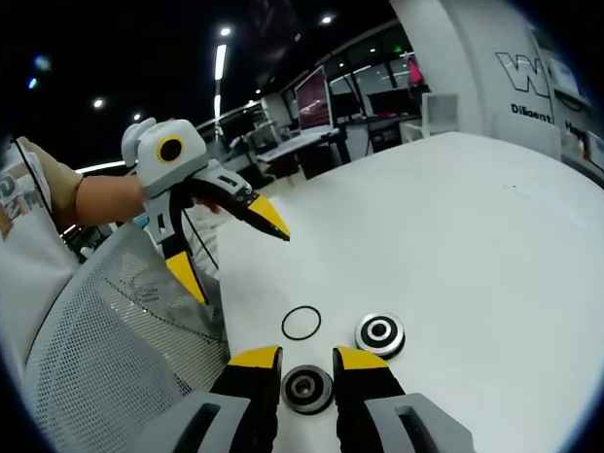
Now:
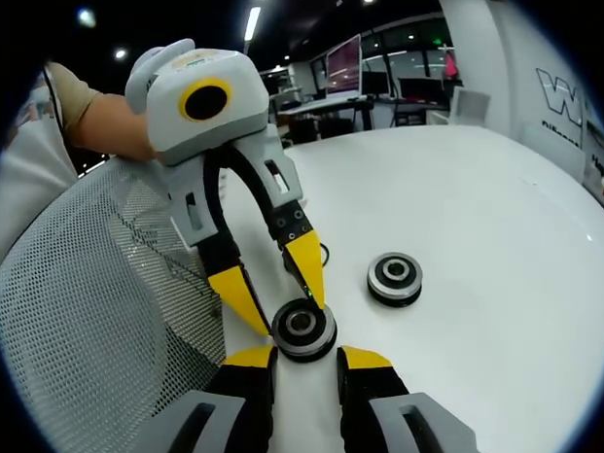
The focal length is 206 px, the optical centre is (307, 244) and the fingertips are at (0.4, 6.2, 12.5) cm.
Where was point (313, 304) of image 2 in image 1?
[312, 371]
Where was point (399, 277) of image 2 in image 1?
[382, 337]
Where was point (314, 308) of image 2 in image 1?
[314, 375]
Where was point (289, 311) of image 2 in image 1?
[293, 377]
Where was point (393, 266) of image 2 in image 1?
[376, 328]
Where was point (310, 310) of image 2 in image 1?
[310, 376]
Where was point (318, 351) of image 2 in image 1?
[319, 406]
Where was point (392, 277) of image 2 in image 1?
[376, 338]
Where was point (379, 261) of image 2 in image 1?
[364, 324]
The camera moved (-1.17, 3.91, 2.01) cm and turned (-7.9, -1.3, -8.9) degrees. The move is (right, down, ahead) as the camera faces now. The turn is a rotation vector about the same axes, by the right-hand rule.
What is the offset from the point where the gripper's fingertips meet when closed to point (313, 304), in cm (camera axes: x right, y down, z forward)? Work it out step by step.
Match in image 1: (312, 371)
Lens distortion: too large to triangulate
Depth ≈ 13.2 cm
Right of the camera = (x - centre x) × depth / focal length = (313 - 307) × 13.2 / 206 = 0.4 cm
Down from the camera = (y - centre y) × depth / focal length = (304 - 244) × 13.2 / 206 = 3.8 cm
Offset = (right, down, depth) - fingertips = (0.4, 3.8, 13.2) - (0.4, 6.2, 12.5) = (0.0, -2.4, 0.7) cm
If I closed now, would that point be between the fingertips? no
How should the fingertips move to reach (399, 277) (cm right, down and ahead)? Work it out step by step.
Match in image 1: (382, 337)
Lens distortion: too large to triangulate
Depth ≈ 13.3 cm
Right of the camera ≈ 6.4 cm
Down from the camera ≈ 2.3 cm
Offset = (right, down, depth) - fingertips = (6.4, 2.3, 13.3) - (0.4, 6.2, 12.5) = (6.0, -3.9, 0.8) cm
If I closed now, would that point be between the fingertips? no
